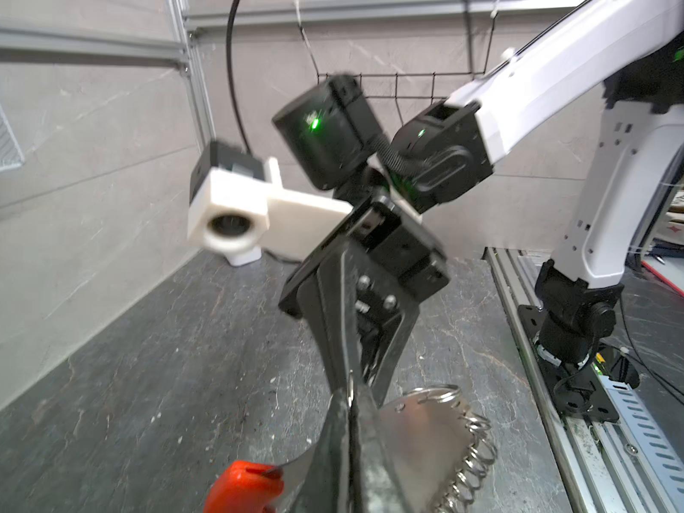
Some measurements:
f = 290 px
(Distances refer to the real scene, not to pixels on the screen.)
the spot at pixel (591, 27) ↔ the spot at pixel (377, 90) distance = 0.454 m.
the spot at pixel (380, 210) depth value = 0.165 m.
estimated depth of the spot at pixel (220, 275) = 0.659 m.
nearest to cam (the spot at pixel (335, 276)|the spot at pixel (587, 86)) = The spot at pixel (335, 276).
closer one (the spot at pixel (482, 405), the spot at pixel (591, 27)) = The spot at pixel (591, 27).
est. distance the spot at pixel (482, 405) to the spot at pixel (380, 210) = 0.349 m.
